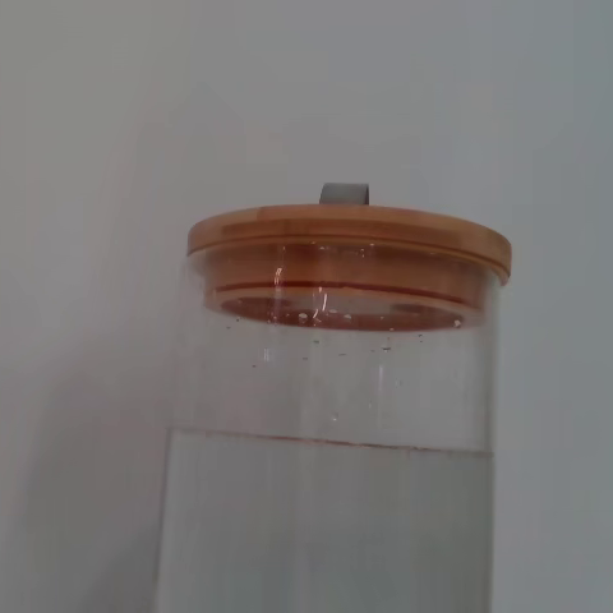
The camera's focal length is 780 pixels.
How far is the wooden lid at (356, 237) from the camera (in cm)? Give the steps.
True size ≈ 12.7 cm
Edges: (202, 222), (510, 252)
Apparent size = √((510 − 202)² + (252 − 222)²) = 309 px
Depth = focal length × true size ÷ apparent size = 780 × 12.7 ÷ 309 = 32.1 cm
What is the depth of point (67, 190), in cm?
44.3
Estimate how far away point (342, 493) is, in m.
0.288
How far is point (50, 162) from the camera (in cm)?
44.4
